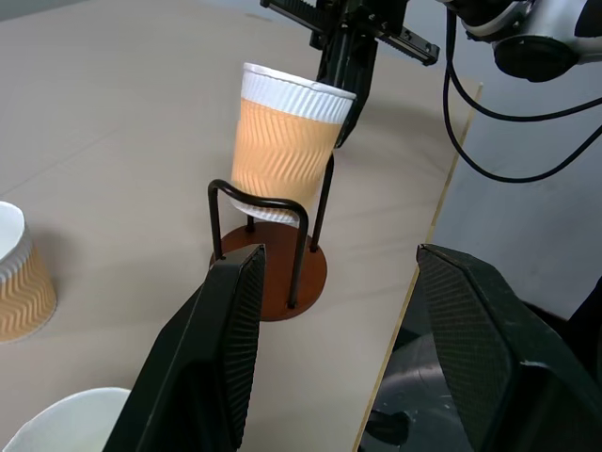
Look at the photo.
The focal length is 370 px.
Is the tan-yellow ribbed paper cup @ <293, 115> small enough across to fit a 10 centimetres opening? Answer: Yes.
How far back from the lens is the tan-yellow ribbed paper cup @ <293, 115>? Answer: 22.1 centimetres.
